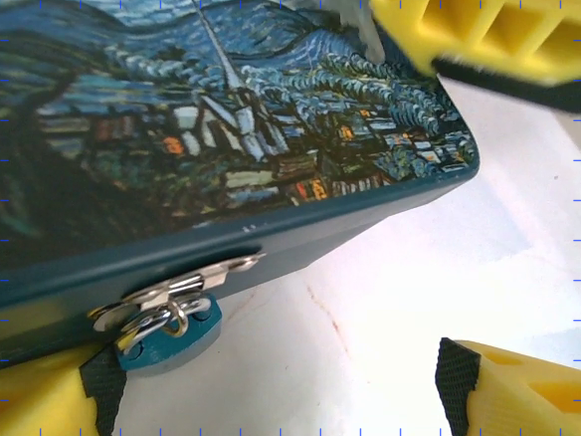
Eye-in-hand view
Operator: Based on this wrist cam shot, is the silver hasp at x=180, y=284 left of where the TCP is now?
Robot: yes
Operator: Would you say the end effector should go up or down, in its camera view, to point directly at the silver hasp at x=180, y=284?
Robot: up
